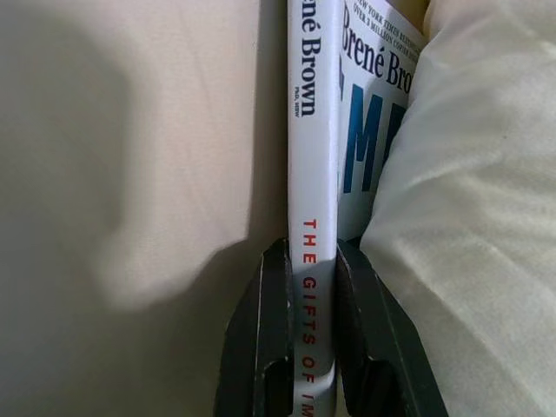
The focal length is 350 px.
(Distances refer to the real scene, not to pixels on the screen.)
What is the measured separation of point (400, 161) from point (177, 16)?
68mm

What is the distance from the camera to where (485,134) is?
10.2cm

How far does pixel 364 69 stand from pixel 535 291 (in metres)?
0.086

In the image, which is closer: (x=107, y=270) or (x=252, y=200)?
(x=107, y=270)

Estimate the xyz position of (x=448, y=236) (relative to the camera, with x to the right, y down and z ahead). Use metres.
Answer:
(0.046, 0.008, 0.094)

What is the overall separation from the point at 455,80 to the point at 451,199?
0.116 ft

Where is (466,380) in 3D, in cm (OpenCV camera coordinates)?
(4.1, 3.8, 7.6)

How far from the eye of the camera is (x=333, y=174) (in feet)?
0.282

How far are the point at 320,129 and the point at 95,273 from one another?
59 mm

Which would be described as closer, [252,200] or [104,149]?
[104,149]

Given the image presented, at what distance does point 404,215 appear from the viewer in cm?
9.0

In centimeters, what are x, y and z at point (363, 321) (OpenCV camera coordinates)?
(1.7, 2.4, 7.2)

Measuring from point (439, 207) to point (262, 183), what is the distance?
0.050 m

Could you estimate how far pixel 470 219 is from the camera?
93mm

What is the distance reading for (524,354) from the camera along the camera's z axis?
0.245 ft

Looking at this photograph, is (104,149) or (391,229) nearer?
(104,149)

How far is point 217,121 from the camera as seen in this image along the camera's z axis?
9.2cm

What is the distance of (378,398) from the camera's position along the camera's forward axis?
69 millimetres

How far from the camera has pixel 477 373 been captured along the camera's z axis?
7.6 cm

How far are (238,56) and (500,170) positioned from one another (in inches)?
3.00

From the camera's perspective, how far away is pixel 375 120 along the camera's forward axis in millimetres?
133
